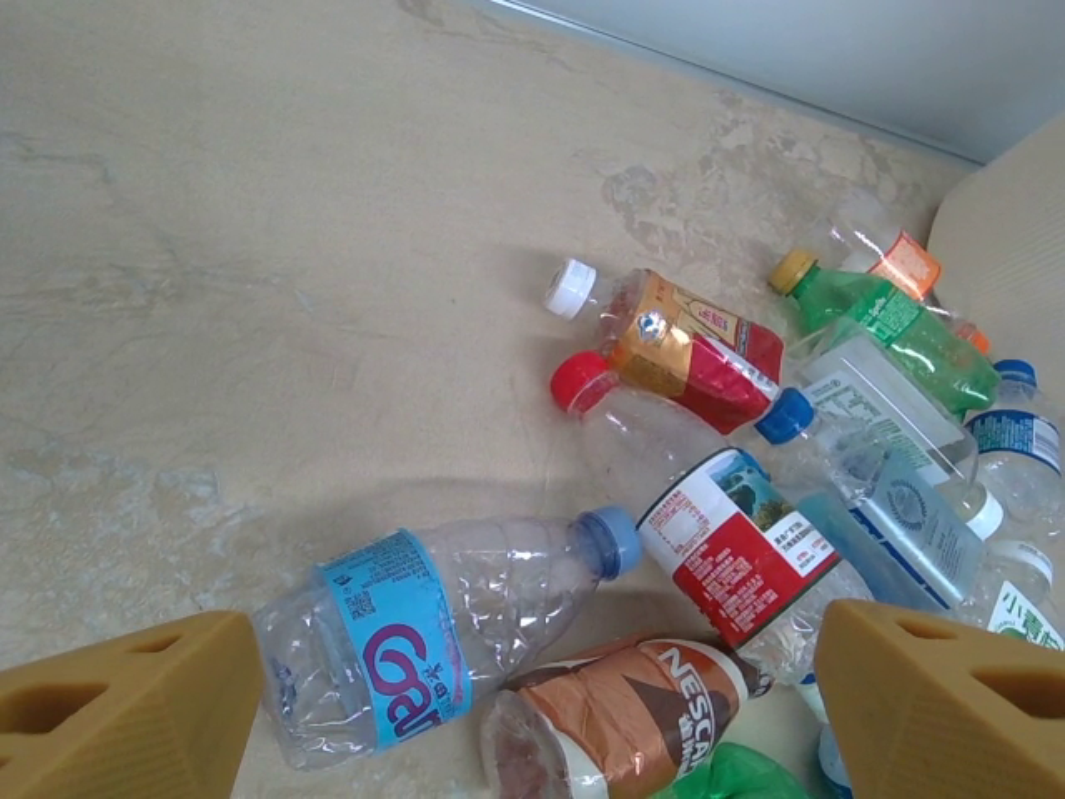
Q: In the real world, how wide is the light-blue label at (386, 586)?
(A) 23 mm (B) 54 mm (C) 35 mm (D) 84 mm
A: (C) 35 mm
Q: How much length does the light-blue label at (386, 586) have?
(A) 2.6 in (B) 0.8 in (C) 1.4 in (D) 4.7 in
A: (A) 2.6 in
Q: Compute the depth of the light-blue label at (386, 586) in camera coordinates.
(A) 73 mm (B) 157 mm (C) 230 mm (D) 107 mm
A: (C) 230 mm
